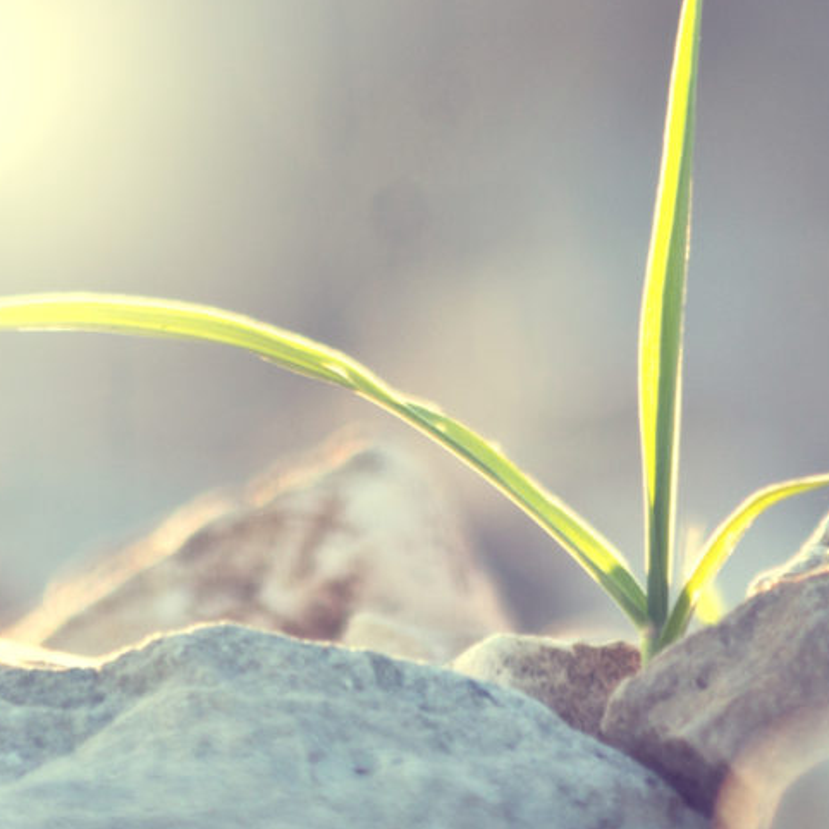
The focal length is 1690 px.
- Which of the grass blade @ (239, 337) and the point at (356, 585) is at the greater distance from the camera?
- The point at (356, 585)
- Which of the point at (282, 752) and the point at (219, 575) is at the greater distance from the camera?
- The point at (219, 575)
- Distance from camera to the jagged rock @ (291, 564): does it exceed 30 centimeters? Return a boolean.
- False
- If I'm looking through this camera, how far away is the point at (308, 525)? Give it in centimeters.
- Approx. 19.1 centimeters
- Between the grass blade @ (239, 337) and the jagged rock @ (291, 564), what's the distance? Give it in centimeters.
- Approx. 6.4 centimeters
